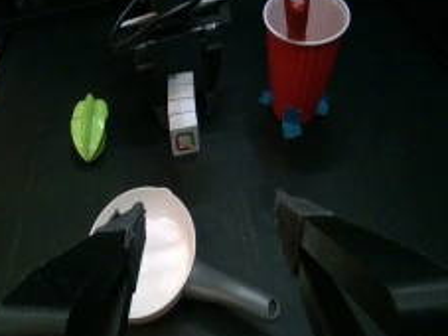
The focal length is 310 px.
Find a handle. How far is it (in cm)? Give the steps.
Pixel: (206, 283)
Opposite edges: (190, 276), (274, 319)
Apparent size = √((274 − 190)² + (319 − 276)²) = 94 px
Physical size ≈ 7.9 cm
Distance from the camera = focal length × physical size ÷ apparent size = 310 × 7.9 ÷ 94 = 26.1 cm
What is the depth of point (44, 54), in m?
0.57
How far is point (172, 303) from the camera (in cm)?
27.8
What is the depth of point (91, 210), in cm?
36.9
